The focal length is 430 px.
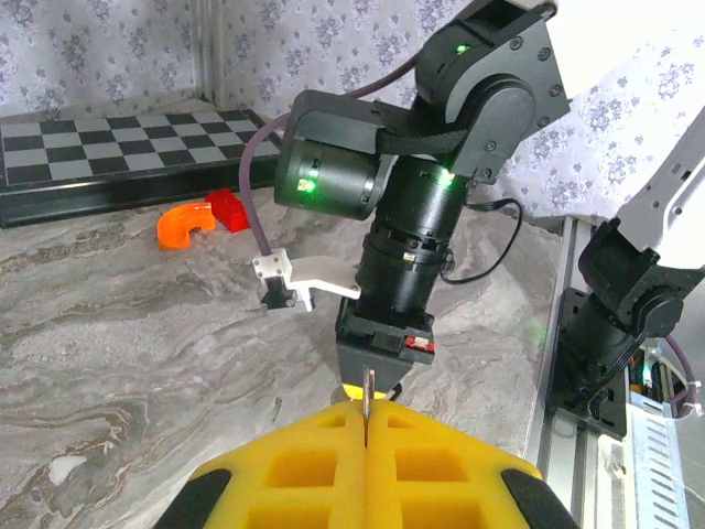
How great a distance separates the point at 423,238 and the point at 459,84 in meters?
0.095

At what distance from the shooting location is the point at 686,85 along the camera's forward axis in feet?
1.832

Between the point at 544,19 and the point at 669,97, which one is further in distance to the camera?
the point at 669,97

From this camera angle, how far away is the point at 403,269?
0.931ft

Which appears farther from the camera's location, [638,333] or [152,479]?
[638,333]

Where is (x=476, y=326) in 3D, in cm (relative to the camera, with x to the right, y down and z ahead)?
(12.8, 6.6, 46.6)

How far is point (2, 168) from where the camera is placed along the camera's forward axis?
47.4 centimetres

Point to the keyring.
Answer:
[365, 398]

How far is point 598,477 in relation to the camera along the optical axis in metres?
0.352

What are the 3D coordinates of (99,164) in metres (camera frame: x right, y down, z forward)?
(-0.308, -0.120, 0.511)

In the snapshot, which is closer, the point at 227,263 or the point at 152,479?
the point at 152,479

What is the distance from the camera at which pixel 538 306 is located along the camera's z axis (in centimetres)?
50.9

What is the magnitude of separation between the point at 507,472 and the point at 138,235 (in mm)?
507

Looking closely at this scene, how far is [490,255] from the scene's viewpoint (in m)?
0.576

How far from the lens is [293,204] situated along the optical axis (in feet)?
0.849

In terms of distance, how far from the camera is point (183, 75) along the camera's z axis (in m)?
0.826

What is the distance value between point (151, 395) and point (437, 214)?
263 millimetres

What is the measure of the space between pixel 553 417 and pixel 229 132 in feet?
1.814
